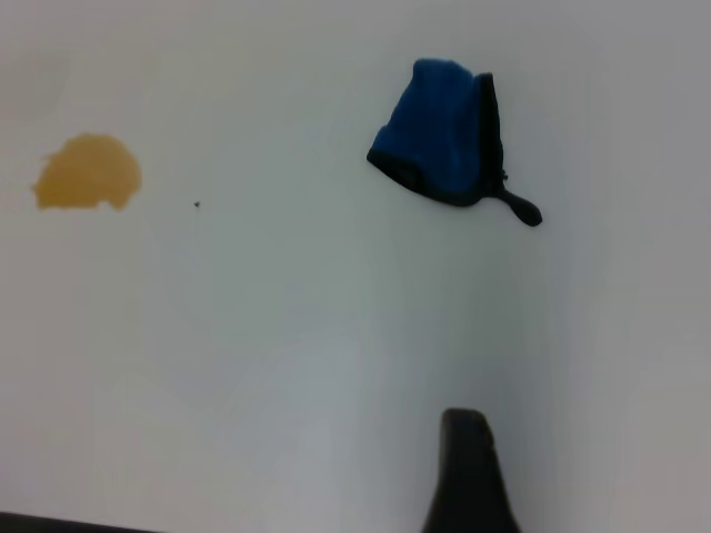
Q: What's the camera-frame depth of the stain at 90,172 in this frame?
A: 54.7 cm
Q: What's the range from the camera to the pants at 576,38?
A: I'd need a view that shows the pants, and this one doesn't.
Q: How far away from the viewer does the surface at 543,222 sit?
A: 52.0 cm
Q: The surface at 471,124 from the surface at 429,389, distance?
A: 20.5 cm
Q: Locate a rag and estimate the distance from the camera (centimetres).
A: 442,131, 51.9 cm
